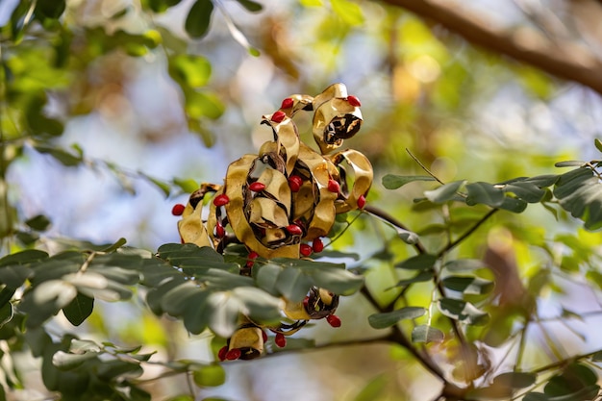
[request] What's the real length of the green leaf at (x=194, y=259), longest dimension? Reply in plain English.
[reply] The length of the green leaf at (x=194, y=259) is about 4.0 cm.
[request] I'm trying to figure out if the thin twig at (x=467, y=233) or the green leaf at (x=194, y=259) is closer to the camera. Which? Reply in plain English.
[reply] When the thin twig at (x=467, y=233) and the green leaf at (x=194, y=259) are compared by distance to the camera, the closer is the green leaf.
